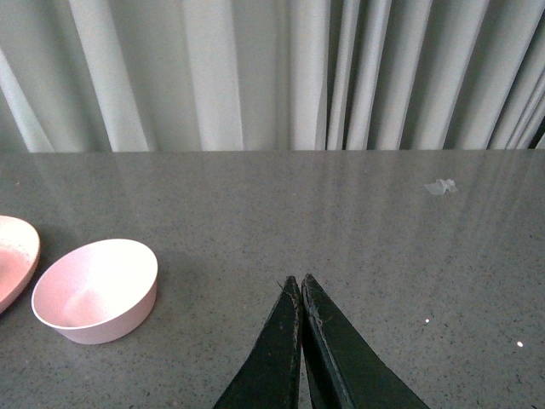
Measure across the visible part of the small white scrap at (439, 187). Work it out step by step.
True span ≈ 5.4 cm
Edge pixels: (425, 187), (456, 187)
Apparent span = 456 − 425 = 31 px
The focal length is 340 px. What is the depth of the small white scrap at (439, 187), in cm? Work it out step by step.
Depth = focal length × true span ÷ apparent span = 340 × 5.4 ÷ 31 = 59.2 cm
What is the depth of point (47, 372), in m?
0.308
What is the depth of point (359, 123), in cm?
65.1
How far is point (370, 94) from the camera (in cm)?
60.9
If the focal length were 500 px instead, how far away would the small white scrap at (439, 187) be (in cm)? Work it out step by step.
Depth = focal length × true span ÷ apparent span = 500 × 5.4 ÷ 31 = 87.1 cm
